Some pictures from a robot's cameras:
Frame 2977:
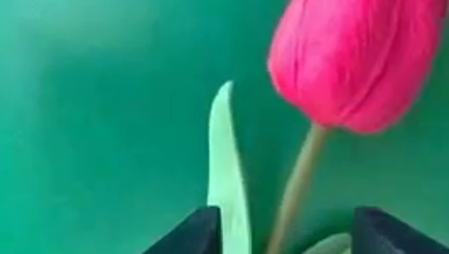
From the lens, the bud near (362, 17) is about 0.095 metres away.
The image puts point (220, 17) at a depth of 0.131 metres.
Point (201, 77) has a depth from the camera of 0.134 metres.
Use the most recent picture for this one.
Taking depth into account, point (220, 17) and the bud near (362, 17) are 0.044 metres apart.
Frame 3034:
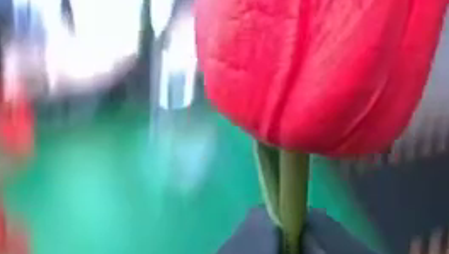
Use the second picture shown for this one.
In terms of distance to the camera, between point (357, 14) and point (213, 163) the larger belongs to point (213, 163).
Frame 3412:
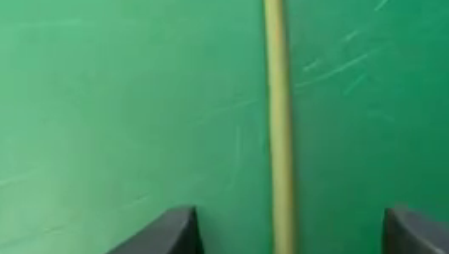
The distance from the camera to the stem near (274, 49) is 0.114 metres.
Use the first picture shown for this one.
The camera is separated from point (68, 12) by 0.134 metres.
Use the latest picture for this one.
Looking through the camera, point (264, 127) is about 0.110 metres away.
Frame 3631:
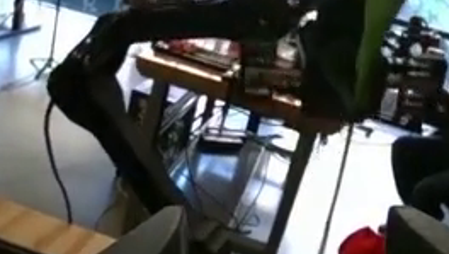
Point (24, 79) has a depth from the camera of 3.855 metres.
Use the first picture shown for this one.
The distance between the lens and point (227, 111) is 0.130 metres.
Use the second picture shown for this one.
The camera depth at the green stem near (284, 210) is 0.095 metres.
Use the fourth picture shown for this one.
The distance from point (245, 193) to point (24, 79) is 1.881 metres.
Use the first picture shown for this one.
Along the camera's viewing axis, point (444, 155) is 0.135 metres out.
